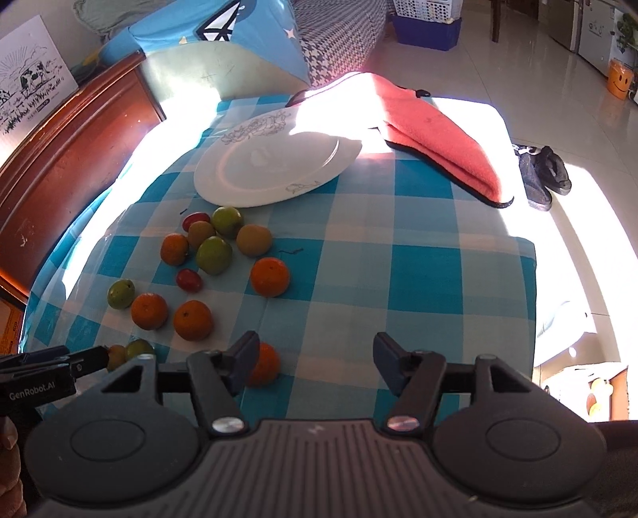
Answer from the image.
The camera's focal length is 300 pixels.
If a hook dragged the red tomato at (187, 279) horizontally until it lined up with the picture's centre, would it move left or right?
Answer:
right
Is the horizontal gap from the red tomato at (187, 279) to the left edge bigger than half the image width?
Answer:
no
